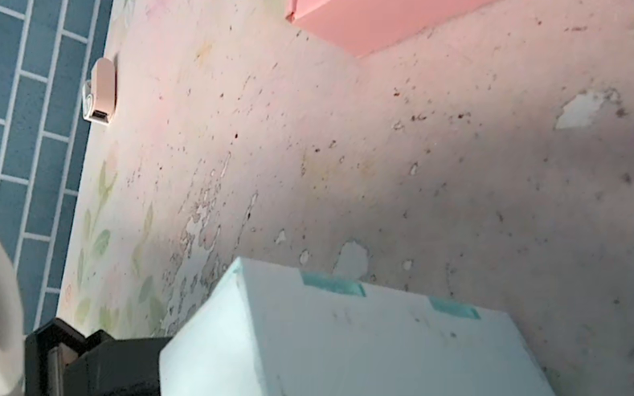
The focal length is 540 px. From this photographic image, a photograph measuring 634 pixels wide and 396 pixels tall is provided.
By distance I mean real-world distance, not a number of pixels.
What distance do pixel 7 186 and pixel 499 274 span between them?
627mm

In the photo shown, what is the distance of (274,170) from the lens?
306 millimetres

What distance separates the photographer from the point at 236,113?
1.158ft

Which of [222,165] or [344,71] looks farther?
[222,165]

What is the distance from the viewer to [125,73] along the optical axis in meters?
0.560

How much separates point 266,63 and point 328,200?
0.361 feet

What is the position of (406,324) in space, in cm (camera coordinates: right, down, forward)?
(2.1, 3.0, 14.1)

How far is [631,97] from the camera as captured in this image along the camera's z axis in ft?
0.585

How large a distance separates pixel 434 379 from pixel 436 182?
101mm

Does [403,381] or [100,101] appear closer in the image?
[403,381]

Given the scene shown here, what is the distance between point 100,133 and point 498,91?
487mm

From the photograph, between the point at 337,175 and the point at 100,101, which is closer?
the point at 337,175

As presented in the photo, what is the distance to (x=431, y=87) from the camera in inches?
9.23

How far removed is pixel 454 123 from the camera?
22.2cm

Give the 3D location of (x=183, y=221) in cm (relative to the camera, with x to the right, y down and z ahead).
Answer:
(-9.7, 1.7, 38.4)

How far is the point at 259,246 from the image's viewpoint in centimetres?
30.3

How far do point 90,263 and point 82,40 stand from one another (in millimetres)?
312

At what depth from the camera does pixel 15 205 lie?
638 mm

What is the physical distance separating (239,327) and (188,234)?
277 mm

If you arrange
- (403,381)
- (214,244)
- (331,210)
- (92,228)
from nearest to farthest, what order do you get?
(403,381) < (331,210) < (214,244) < (92,228)

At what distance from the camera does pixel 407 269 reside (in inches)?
8.79

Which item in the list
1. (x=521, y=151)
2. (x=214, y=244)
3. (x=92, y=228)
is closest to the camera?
(x=521, y=151)

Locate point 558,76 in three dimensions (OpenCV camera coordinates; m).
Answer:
(0.073, -0.035, 0.196)
